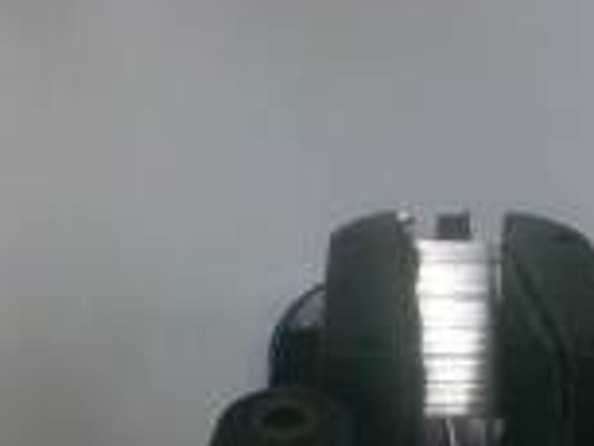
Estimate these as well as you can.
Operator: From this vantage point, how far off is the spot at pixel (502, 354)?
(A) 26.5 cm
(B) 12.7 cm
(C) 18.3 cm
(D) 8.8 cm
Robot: (D)
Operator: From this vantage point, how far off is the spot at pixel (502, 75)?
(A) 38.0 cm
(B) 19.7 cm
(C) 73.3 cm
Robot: (B)
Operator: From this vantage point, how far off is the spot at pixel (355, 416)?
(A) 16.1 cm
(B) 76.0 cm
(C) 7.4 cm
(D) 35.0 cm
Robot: (C)
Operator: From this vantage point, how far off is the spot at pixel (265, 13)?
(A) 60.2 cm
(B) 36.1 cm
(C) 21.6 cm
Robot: (C)
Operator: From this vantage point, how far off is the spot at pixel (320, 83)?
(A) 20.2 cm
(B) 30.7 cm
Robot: (A)
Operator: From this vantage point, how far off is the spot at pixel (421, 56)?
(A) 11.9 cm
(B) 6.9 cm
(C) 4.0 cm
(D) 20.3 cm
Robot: (D)
